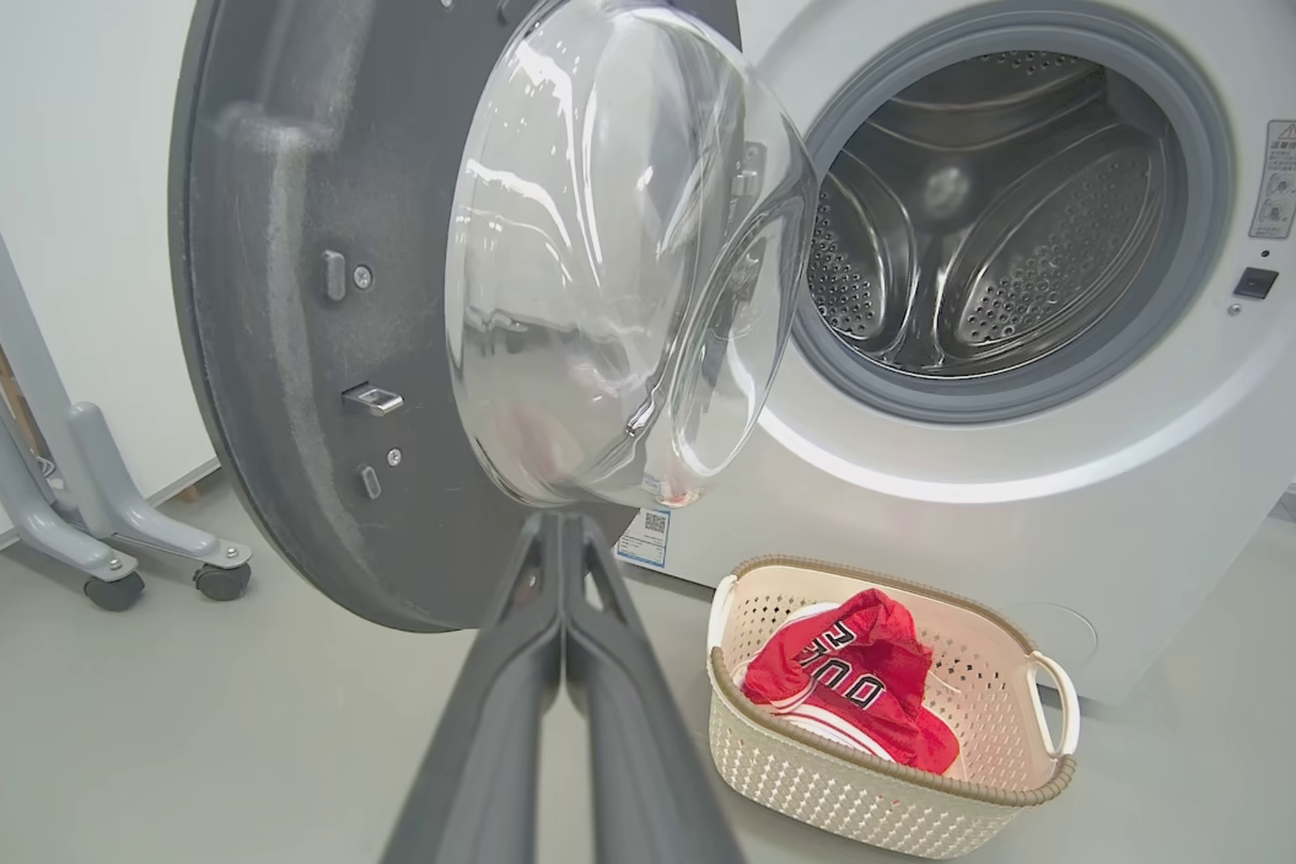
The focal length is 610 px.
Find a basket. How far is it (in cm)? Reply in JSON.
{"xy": [881, 803], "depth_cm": 44.1}
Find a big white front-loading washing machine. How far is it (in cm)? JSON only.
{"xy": [1060, 388], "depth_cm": 50.6}
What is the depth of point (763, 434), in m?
0.625
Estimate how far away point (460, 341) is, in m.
0.257
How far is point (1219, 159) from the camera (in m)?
0.396
